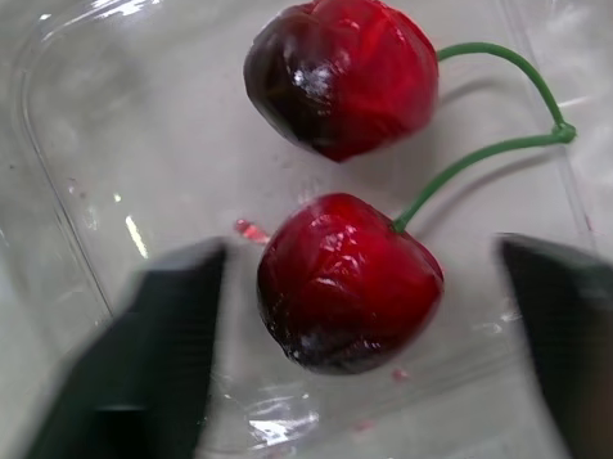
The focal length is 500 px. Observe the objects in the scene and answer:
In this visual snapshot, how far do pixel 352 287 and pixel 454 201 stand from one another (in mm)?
36

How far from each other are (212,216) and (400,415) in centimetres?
6.1

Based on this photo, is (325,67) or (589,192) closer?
(325,67)

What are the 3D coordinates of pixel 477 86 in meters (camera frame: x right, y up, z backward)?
(0.037, 0.031, -0.106)

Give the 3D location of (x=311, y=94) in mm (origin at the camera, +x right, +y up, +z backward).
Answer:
(1, 22, -82)

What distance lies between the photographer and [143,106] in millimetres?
110

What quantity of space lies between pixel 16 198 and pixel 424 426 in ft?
0.336

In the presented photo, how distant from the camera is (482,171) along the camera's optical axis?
10.7 centimetres

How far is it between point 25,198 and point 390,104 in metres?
0.081

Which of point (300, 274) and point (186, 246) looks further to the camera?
point (186, 246)

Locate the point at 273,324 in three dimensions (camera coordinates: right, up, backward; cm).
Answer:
(-0.6, -1.7, -9.2)

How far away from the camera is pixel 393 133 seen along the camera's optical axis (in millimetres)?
85

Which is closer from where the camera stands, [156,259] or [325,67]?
[325,67]

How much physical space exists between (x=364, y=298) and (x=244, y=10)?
0.216 ft

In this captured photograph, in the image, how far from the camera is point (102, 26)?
10.7cm

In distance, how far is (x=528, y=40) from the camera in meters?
0.105

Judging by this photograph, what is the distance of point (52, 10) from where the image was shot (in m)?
0.106

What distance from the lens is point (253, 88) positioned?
0.291 feet

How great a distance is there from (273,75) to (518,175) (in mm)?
58

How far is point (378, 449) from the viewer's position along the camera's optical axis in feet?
0.372

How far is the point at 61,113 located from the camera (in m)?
0.109
